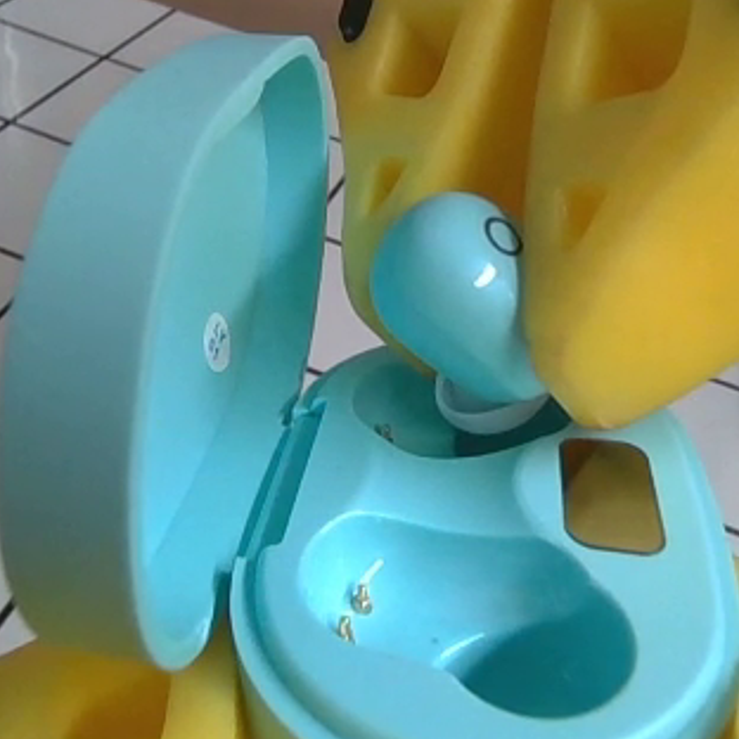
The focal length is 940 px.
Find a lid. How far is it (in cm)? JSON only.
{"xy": [157, 219], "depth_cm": 5.1}
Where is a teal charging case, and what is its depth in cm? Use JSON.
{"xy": [313, 529], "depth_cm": 7.4}
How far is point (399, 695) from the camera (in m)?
0.06
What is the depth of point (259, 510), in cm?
8.1
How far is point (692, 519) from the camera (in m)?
0.08
